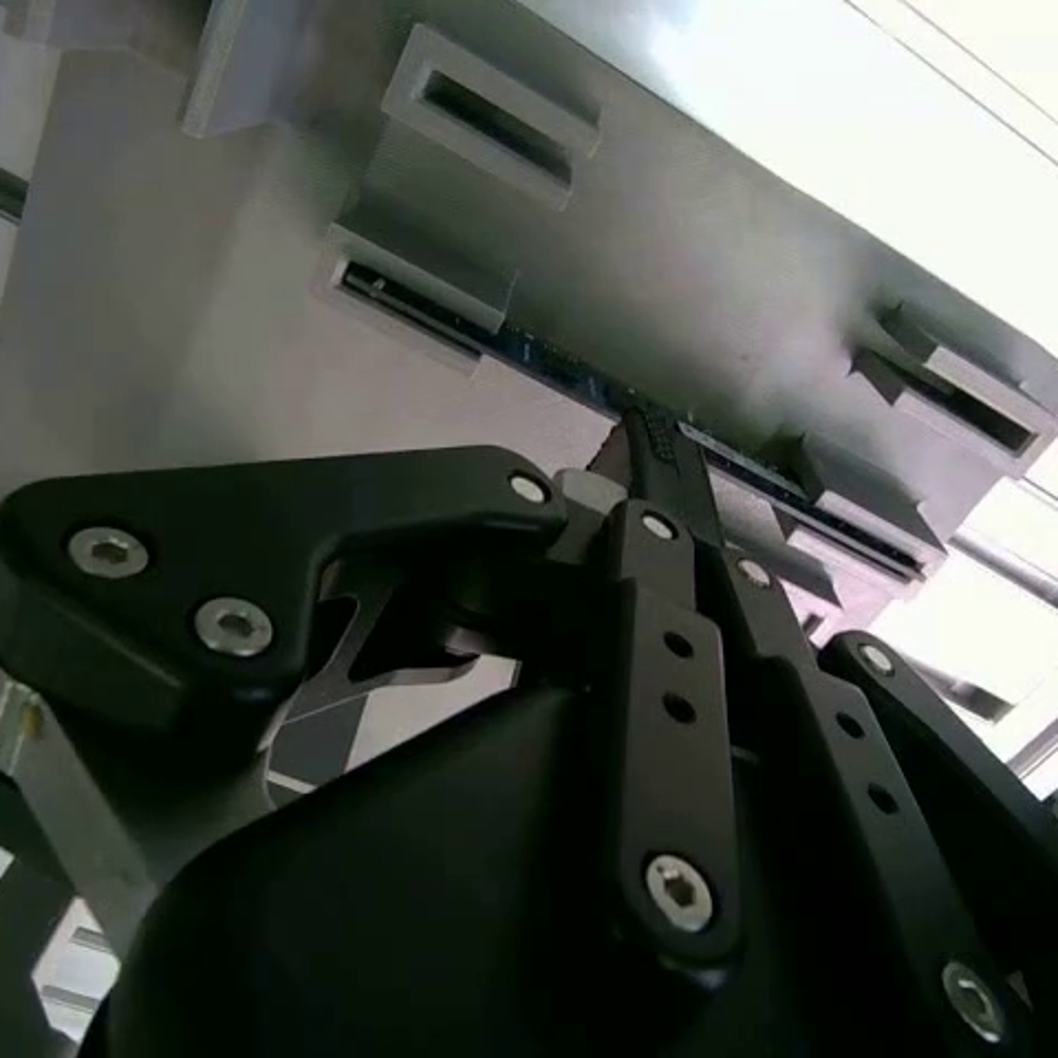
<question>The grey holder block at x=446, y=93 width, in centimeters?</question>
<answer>Approximately 1.5 cm</answer>
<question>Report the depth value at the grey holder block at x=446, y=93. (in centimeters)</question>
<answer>Approximately 15.0 cm</answer>
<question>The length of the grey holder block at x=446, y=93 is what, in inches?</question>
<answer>Approximately 1.4 in</answer>
